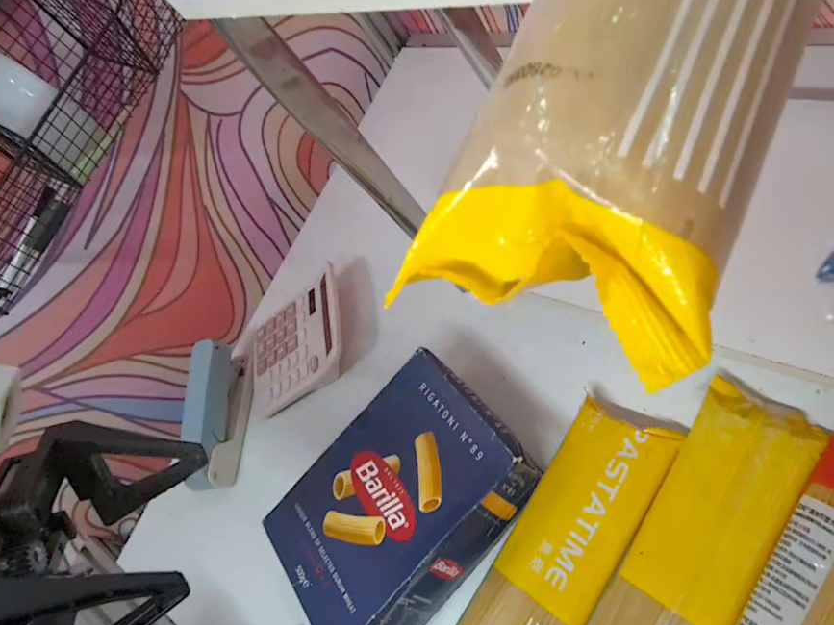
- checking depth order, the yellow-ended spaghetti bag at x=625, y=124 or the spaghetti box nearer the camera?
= yellow-ended spaghetti bag
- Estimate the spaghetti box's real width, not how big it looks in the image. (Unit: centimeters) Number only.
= 20.1
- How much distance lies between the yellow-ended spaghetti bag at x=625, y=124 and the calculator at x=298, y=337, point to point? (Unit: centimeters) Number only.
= 61.6
